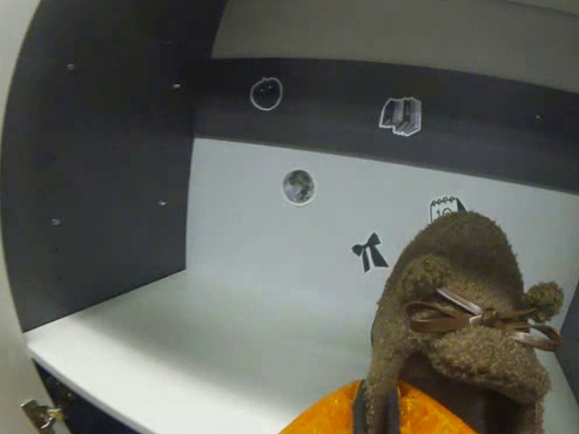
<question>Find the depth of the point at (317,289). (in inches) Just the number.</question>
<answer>17.1</answer>
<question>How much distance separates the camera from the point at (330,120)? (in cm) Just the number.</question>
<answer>39.3</answer>
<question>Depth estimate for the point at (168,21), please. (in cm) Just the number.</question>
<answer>35.8</answer>
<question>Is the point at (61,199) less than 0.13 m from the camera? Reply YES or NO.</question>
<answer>NO.</answer>
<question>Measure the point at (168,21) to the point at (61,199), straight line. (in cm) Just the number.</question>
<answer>24.1</answer>
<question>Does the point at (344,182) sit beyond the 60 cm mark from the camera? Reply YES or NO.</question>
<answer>NO.</answer>
